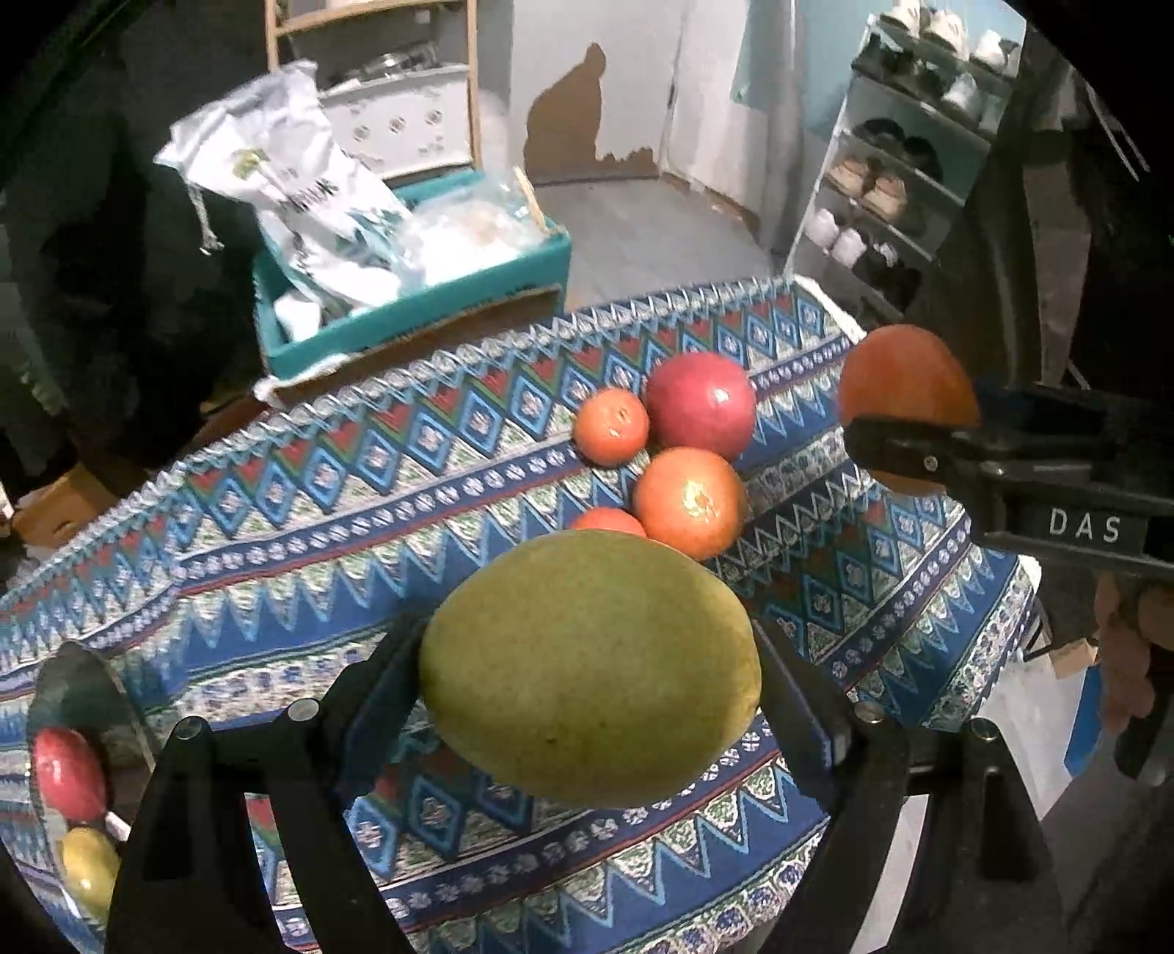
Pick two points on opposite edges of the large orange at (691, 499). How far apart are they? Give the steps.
Real size ~ 6.0 cm
Endpoints: (641, 476), (743, 523)
Size in the image = sqrt((743 - 641)**2 + (523 - 476)**2) = 112 px
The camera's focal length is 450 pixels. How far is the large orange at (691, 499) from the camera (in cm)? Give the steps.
Depth = focal length * real size / size in the image = 450 * 6.0 / 112 = 24.1 cm
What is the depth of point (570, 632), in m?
0.085
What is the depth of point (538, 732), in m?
0.079
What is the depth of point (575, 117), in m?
1.160
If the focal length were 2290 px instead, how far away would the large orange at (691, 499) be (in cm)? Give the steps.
Depth = focal length * real size / size in the image = 2290 * 6.0 / 112 = 122.7 cm
